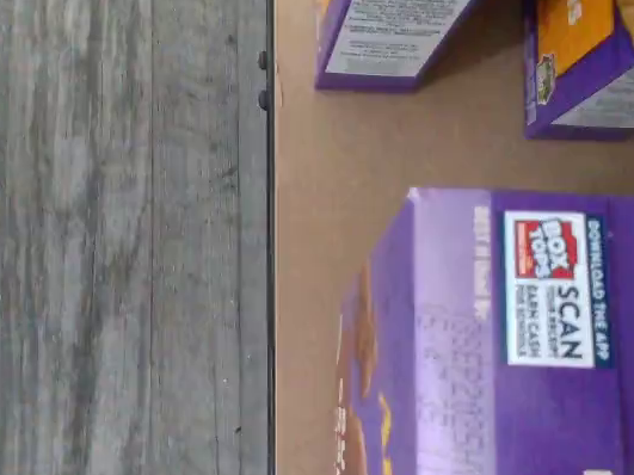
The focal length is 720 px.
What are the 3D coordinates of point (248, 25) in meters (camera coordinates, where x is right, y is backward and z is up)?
(-0.039, -0.420, 0.121)

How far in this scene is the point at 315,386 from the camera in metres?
0.33

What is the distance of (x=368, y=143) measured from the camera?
0.35 metres

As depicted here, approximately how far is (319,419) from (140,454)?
112 millimetres

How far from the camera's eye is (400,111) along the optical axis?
350mm

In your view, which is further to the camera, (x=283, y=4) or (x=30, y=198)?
(x=30, y=198)

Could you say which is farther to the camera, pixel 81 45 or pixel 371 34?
pixel 81 45

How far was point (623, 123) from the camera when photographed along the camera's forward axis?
0.33 metres

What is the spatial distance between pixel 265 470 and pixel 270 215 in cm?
14.3

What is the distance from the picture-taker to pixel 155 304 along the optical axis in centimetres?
38.9

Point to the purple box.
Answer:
(523, 372)

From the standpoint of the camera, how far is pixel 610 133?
34.5 centimetres

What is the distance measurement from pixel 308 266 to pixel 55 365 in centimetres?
15.0

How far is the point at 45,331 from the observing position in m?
0.38

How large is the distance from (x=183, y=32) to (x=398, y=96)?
139 millimetres

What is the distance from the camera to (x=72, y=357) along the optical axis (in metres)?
0.38

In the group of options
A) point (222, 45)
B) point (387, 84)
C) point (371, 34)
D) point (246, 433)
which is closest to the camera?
point (371, 34)

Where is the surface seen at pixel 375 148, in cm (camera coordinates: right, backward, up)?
(2.8, -34.6, 4.2)
